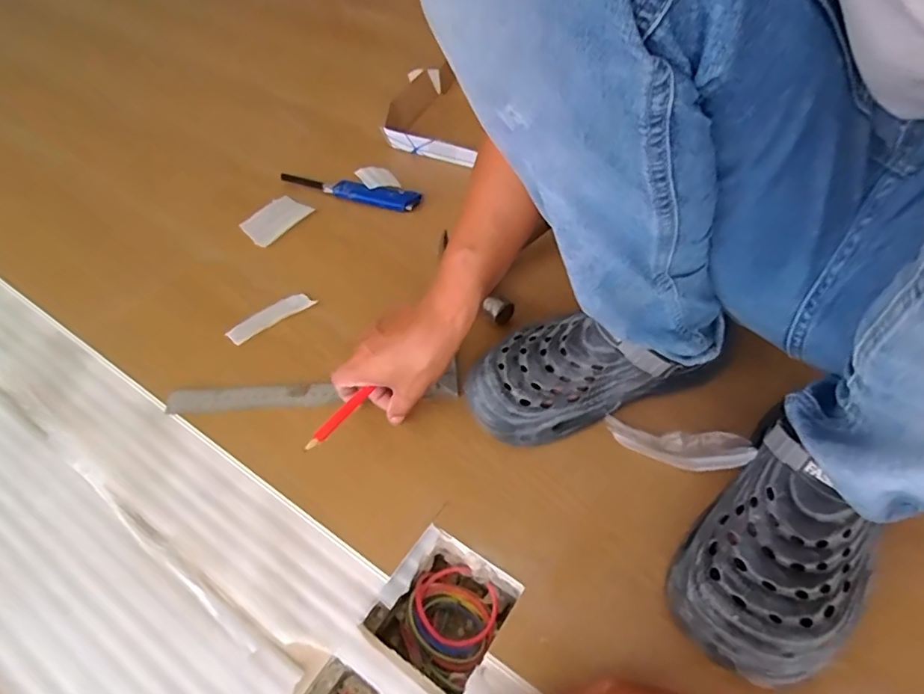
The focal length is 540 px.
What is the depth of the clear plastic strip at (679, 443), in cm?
51.5
